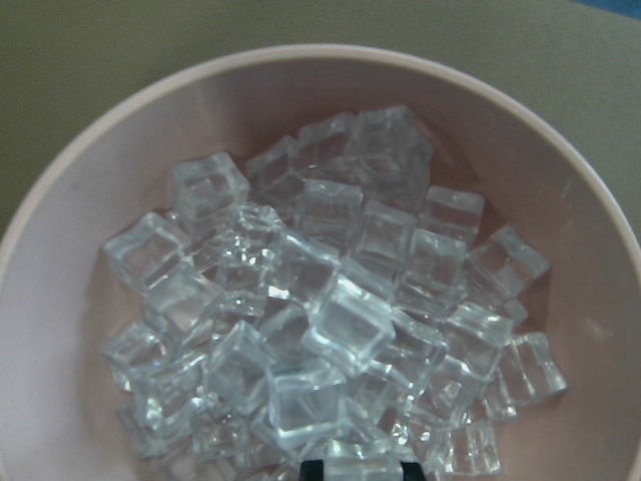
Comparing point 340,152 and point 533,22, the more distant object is point 533,22.
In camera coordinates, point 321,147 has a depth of 17.0 centimetres.
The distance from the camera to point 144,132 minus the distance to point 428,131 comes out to -2.3 centimetres.
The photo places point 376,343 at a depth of 16.3 centimetres.
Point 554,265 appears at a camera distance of 16.7 centimetres.
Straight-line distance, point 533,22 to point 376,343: 16.7 centimetres.
